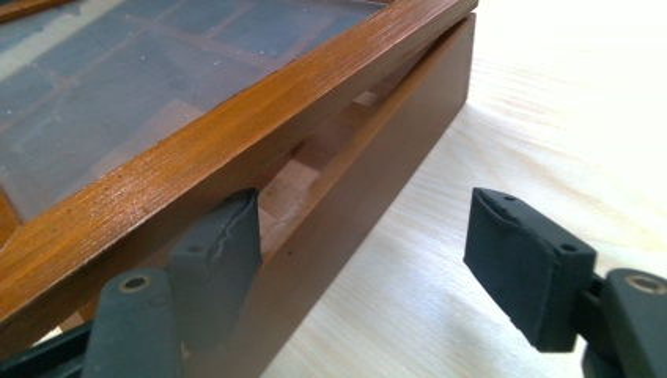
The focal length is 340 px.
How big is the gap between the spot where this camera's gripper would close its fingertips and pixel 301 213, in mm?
19

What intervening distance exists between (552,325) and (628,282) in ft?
0.06

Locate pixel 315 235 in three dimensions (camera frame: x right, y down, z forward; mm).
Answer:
(-6, 17, 122)

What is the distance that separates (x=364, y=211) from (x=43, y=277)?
0.11m

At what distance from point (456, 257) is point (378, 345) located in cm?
4.9

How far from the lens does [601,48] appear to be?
0.19 m

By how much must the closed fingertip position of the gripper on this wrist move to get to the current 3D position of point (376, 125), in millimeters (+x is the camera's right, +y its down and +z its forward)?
(7, -30, 14)

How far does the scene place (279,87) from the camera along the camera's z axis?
8.8 centimetres

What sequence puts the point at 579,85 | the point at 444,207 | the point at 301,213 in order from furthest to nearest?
the point at 579,85, the point at 444,207, the point at 301,213

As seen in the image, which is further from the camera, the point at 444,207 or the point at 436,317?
the point at 444,207

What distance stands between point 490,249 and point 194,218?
0.07m

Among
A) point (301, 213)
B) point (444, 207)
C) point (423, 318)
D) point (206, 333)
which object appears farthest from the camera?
point (444, 207)

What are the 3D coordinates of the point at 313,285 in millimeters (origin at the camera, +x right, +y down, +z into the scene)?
(-8, 39, 138)

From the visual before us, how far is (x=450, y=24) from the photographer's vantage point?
0.14 meters

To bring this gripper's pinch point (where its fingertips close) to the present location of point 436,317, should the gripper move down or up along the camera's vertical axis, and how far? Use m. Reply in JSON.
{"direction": "down", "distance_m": 0.044}

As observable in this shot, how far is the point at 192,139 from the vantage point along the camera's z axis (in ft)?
0.26

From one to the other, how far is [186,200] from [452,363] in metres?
0.11

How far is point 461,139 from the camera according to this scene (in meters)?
0.18

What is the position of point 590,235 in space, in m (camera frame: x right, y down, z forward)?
(0.103, 0.019, 0.136)

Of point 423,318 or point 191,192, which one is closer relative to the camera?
point 191,192

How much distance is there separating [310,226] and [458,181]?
0.08m

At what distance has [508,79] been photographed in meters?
0.19

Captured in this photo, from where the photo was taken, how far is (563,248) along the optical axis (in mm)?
68

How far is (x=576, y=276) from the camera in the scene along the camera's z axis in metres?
0.07

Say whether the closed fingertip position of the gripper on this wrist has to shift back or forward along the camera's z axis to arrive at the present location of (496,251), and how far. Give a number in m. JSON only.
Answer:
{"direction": "back", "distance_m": 0.026}

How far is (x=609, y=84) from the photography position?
175mm
